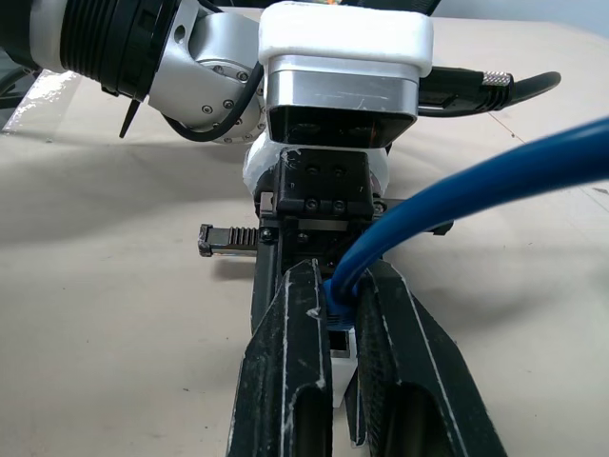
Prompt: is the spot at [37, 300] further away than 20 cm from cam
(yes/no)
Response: no

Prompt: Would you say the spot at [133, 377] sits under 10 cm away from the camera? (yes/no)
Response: no

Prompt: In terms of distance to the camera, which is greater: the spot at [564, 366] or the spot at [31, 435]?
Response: the spot at [564, 366]

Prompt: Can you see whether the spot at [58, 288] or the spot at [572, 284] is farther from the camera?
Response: the spot at [572, 284]

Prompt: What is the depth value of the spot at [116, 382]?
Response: roughly 13.1 cm

